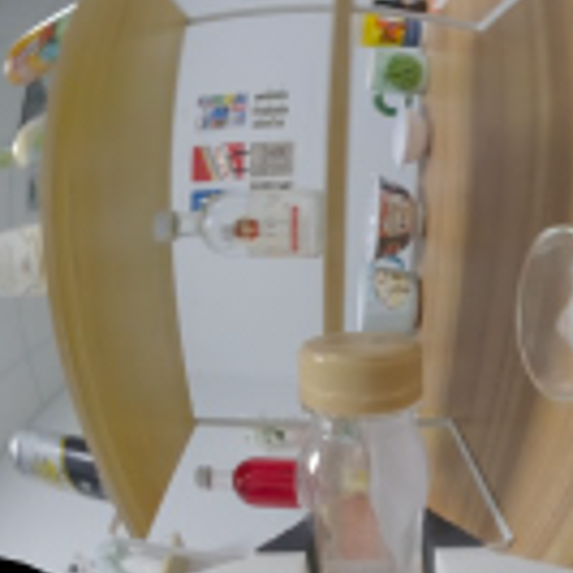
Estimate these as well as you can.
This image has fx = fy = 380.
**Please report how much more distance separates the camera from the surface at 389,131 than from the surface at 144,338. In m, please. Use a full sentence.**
Compared with the surface at 144,338, the surface at 389,131 is farther from the lens by 1.531 metres.

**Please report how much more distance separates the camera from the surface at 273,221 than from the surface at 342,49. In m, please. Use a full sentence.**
Compared with the surface at 342,49, the surface at 273,221 is farther from the lens by 0.039 metres.

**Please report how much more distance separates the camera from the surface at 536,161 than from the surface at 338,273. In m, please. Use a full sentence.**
Compared with the surface at 338,273, the surface at 536,161 is farther from the lens by 0.051 metres.

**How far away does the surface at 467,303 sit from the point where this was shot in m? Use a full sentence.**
The distance between the lens and the surface at 467,303 is 0.382 metres.

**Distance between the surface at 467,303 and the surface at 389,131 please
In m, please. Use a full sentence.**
The segment joining the surface at 467,303 and the surface at 389,131 has a length of 1.735 metres.

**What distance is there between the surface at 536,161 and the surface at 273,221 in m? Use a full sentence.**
A straight line from the surface at 536,161 to the surface at 273,221 would be 0.207 metres long.

